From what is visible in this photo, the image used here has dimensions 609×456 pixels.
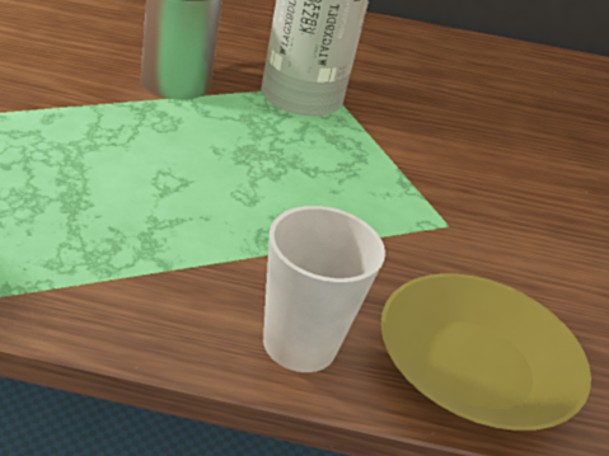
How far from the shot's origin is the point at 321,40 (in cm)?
80.3

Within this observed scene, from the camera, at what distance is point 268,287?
555 mm

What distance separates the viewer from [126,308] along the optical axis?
0.596m

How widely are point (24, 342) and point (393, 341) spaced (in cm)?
25.7

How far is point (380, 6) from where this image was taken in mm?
1109

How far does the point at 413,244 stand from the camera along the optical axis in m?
0.720

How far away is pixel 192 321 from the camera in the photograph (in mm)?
599

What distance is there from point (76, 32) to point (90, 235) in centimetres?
35.5

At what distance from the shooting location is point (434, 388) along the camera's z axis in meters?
0.585

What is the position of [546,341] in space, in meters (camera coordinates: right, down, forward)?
(0.176, 0.083, 0.635)

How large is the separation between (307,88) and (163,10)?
6.37 inches

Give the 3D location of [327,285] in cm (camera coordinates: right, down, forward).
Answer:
(1.4, 3.5, 51.7)

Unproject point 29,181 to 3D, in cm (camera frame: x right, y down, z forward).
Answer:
(-23.4, -4.0, 68.9)

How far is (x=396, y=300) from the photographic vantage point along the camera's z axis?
0.626 m

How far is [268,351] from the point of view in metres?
0.587
